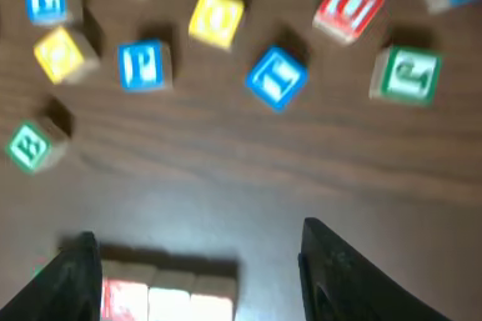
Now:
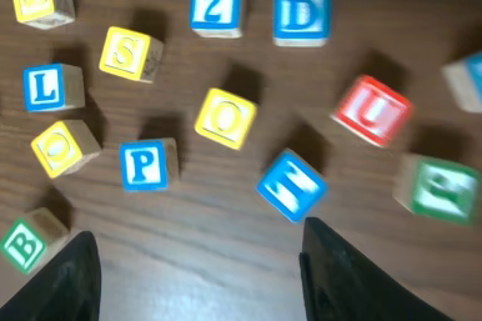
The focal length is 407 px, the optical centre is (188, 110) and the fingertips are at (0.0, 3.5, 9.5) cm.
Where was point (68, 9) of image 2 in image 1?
out of view
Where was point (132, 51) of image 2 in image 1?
out of view
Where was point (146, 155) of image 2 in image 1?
[143, 55]
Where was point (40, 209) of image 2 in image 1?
[42, 117]
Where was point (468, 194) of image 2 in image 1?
[431, 78]
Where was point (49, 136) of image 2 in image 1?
[51, 41]
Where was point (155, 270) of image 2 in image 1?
[151, 170]
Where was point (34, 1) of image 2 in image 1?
out of view
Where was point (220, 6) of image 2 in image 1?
out of view
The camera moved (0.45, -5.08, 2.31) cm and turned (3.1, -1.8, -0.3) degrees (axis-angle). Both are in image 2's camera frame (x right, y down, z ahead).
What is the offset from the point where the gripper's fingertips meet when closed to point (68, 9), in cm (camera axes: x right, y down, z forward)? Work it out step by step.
In image 1: out of view, so can't triangulate
Depth by eye ~ 29.2 cm
Right of the camera = (x - centre x) * depth / focal length = (68 - 188) * 29.2 / 407 = -8.6 cm
Down from the camera = (y - centre y) * depth / focal length = (9 - 110) * 29.2 / 407 = -7.2 cm
From the fingertips = (right, down, depth) - fingertips = (-8.6, -7.2, 29.2) - (0.0, 3.5, 9.5) = (-8.6, -10.7, 19.7) cm
Between the fingers? no
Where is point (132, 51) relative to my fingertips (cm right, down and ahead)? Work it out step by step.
In image 1: out of view, so can't triangulate
Depth by eye ~ 26.1 cm
Right of the camera = (x - centre x) * depth / focal length = (132 - 188) * 26.1 / 407 = -3.6 cm
Down from the camera = (y - centre y) * depth / focal length = (51 - 110) * 26.1 / 407 = -3.8 cm
From the fingertips = (right, down, depth) - fingertips = (-3.6, -3.8, 26.1) - (0.0, 3.5, 9.5) = (-3.6, -7.3, 16.6) cm
Between the fingers? no
